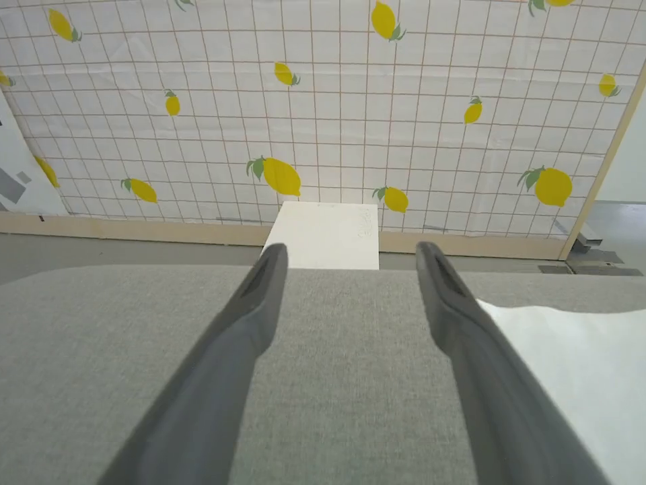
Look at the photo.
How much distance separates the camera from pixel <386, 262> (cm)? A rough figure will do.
The camera is 83 cm from pixel <386, 262>.

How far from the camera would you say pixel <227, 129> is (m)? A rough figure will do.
Somewhere near 0.70 m.

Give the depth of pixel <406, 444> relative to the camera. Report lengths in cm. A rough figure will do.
The camera is 15 cm from pixel <406, 444>.

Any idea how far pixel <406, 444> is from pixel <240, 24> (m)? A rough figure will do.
Close to 0.67 m.

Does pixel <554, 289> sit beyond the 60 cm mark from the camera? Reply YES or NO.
NO

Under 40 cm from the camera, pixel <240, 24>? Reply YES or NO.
NO

